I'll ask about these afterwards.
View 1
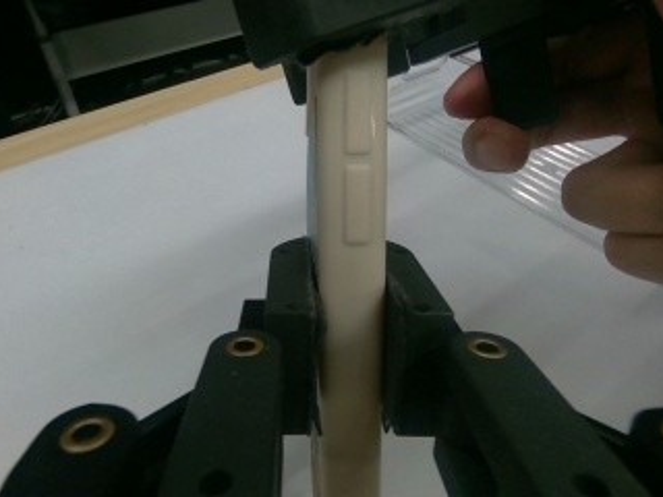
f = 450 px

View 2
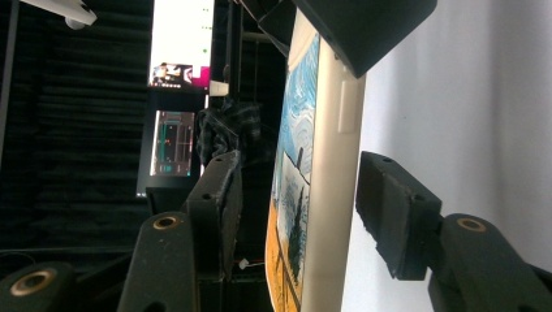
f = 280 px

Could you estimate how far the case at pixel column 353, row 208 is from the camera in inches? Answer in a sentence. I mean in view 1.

I'd say 3.3 inches.

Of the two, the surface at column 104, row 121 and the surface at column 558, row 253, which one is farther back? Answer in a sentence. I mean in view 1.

That's the surface at column 104, row 121.

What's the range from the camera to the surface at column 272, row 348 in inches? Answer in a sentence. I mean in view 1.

I'd say 2.8 inches.

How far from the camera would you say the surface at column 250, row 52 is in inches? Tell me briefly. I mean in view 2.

Close to 75.7 inches.

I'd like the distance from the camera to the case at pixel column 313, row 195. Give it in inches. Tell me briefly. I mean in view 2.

About 3.1 inches from the camera.

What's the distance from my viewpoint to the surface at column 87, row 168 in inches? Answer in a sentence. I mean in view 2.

I'd say 79.5 inches.

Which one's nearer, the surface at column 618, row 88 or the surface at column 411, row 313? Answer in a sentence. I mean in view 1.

The surface at column 411, row 313 is closest.

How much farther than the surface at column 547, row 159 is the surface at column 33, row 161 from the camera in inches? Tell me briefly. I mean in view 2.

Estimated 73.9 inches.

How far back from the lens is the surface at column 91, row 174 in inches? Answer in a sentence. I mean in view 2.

It's 79.5 inches away.

